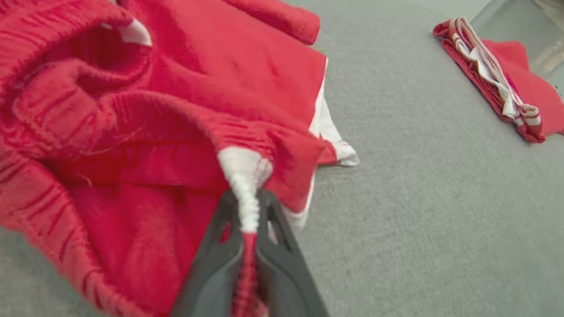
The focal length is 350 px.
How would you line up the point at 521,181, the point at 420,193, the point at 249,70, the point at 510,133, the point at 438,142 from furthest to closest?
the point at 510,133 > the point at 521,181 > the point at 438,142 > the point at 420,193 > the point at 249,70

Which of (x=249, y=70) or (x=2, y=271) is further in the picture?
(x=249, y=70)

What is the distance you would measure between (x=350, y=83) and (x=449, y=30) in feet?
0.831

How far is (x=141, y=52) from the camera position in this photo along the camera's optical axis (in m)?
0.151

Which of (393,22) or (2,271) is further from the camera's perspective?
(393,22)

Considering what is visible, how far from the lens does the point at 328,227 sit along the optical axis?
20.7cm

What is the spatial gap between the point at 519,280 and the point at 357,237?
0.159 meters

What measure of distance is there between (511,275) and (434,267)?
87 mm

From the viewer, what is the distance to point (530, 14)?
3.498m

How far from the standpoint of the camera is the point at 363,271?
20.3cm

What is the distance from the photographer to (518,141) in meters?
0.417

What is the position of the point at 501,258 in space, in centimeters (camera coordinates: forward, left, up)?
(28.2, -16.8, -7.7)

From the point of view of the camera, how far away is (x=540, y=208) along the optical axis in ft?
1.178

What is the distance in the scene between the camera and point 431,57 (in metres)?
0.441

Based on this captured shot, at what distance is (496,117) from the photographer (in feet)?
1.389

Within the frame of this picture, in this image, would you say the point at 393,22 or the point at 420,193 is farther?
the point at 393,22

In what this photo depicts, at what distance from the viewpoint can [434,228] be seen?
255 millimetres

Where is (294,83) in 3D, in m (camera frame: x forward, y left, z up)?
(0.208, -0.007, 0.044)

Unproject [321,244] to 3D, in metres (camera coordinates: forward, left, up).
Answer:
(0.198, -0.022, -0.048)

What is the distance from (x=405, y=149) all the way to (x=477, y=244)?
0.087 meters

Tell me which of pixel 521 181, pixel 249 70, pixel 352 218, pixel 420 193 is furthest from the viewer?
pixel 521 181

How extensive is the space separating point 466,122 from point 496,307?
19.1 centimetres

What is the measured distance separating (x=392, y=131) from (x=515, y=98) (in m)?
0.228
